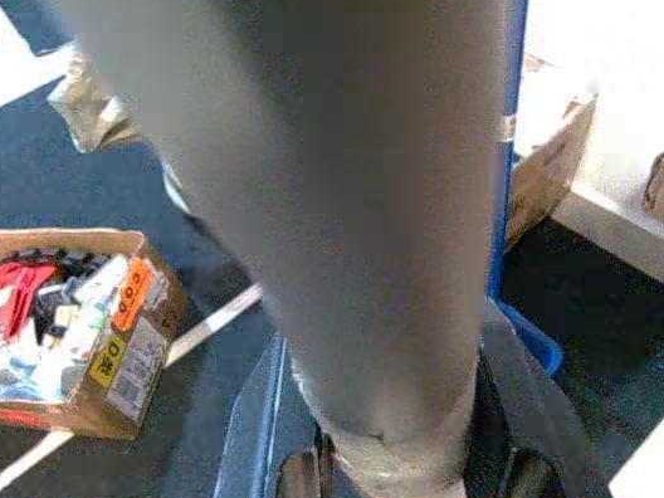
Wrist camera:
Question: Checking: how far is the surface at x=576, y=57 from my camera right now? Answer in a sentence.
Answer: The camera's distance to the surface at x=576, y=57 comes out to 77 centimeters.

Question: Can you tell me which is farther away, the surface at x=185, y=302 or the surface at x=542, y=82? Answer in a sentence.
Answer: Checking the surface at x=185, y=302 against the surface at x=542, y=82, the farther from the camera turns out to be the surface at x=185, y=302.

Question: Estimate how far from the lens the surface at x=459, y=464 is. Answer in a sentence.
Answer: The surface at x=459, y=464 lies at roughly 9 centimeters from the camera.

